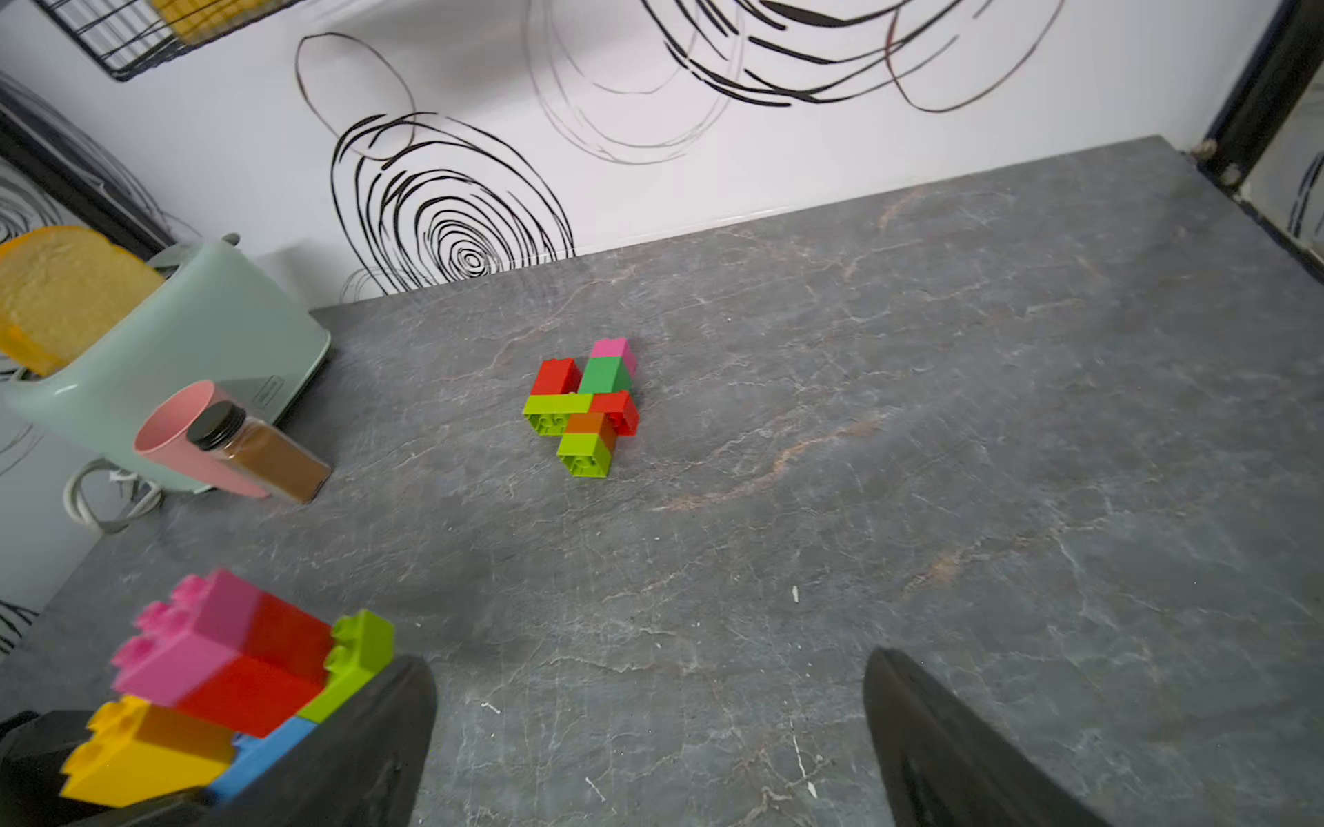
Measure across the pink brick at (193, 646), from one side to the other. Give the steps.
Actual size ≈ 3.3 cm
Opposite edges: (159, 602), (213, 673)
Size in the image = √((213 − 159)² + (673 − 602)²) = 89 px
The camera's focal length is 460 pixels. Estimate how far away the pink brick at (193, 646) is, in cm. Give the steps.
Depth = focal length × actual size ÷ size in the image = 460 × 3.3 ÷ 89 = 17.1 cm
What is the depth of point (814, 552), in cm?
29.6
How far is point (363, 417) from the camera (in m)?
0.518
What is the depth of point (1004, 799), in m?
0.060
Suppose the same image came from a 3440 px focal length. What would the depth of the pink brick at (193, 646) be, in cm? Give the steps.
Depth = focal length × actual size ÷ size in the image = 3440 × 3.3 ÷ 89 = 127.6 cm
